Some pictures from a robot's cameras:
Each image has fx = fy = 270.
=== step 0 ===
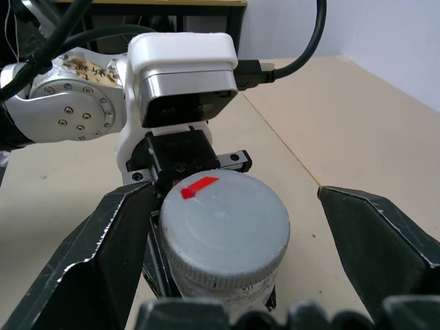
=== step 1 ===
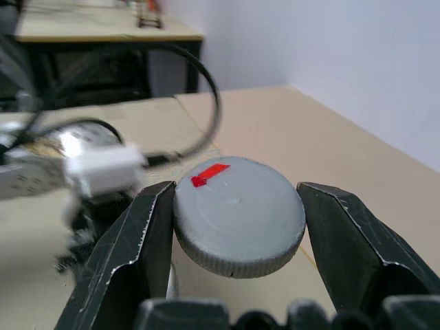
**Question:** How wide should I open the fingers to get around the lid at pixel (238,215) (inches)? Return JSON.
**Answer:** {"result_in": 1.7}

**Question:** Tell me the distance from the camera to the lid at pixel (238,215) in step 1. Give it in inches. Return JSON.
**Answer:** {"result_in": 3.5}

